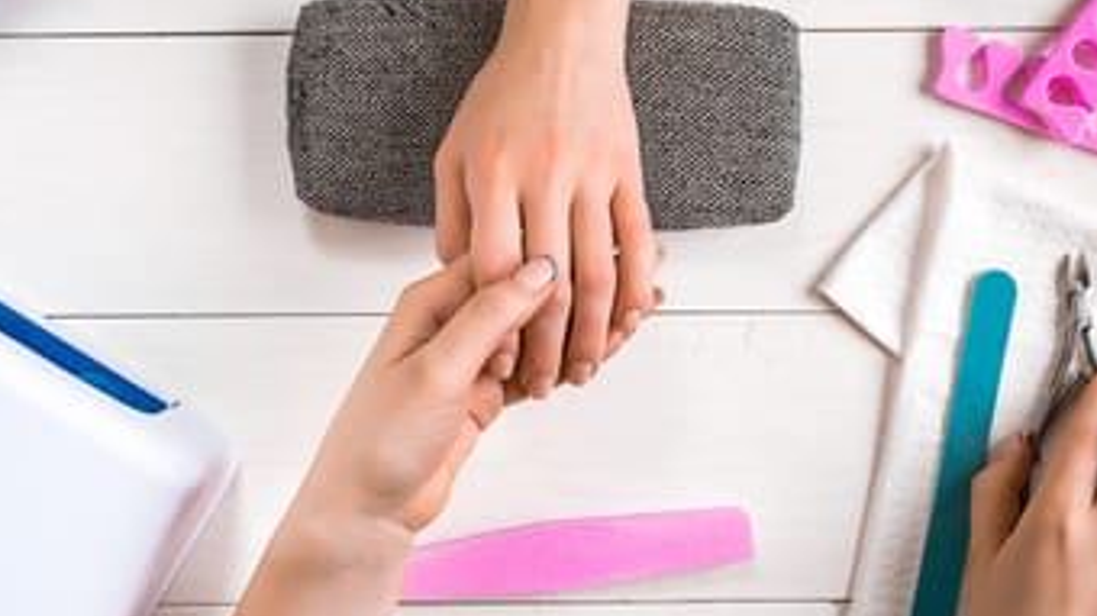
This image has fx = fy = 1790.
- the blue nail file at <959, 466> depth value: 795 millimetres
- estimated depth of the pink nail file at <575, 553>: 781 millimetres
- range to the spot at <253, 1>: 808 millimetres
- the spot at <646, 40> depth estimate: 776 millimetres
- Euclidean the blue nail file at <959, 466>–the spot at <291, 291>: 308 millimetres
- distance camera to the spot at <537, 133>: 725 millimetres
